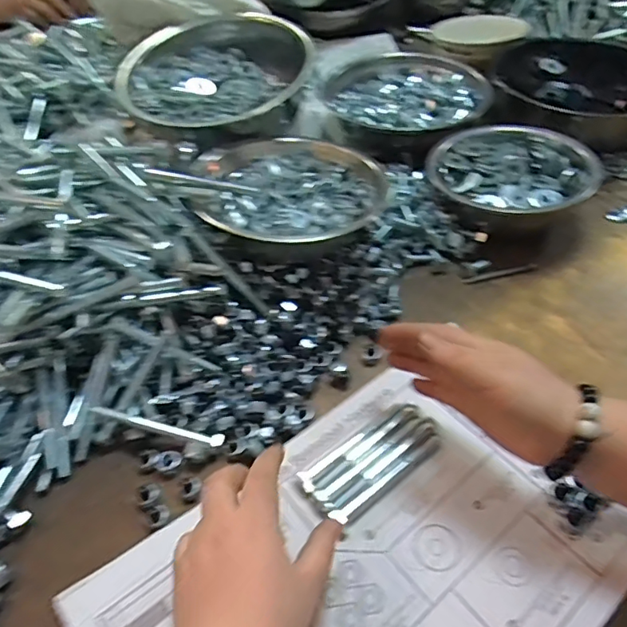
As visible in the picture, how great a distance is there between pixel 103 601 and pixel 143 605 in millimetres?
27

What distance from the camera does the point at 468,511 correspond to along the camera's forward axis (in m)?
0.374

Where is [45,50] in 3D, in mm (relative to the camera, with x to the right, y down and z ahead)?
(-336, -329, 653)

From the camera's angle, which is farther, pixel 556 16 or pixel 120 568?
pixel 556 16

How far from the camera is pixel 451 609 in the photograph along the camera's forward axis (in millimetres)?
334

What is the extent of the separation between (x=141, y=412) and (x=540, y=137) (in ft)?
1.745

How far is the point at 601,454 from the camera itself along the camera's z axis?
0.294 meters

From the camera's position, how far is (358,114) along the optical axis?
70.5 centimetres

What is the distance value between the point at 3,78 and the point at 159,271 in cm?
36.7

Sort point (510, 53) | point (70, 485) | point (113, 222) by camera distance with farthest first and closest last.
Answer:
point (510, 53) > point (113, 222) > point (70, 485)

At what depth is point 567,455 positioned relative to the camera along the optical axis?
11.89 inches

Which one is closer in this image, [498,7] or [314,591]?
[314,591]

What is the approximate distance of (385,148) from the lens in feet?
2.321

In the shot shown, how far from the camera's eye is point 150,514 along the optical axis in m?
0.388

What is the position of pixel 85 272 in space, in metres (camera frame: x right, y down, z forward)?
(-0.195, -0.035, 0.446)

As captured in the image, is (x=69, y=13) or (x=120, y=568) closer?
(x=120, y=568)

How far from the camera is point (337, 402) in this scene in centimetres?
46.5

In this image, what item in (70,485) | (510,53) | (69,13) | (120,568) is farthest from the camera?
(69,13)

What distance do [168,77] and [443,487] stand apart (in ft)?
1.787

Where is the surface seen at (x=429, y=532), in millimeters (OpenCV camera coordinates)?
(82, 154, 366)

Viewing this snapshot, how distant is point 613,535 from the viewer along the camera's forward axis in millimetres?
358

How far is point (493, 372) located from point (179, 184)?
1.042ft

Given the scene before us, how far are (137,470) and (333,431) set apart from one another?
6.27 inches
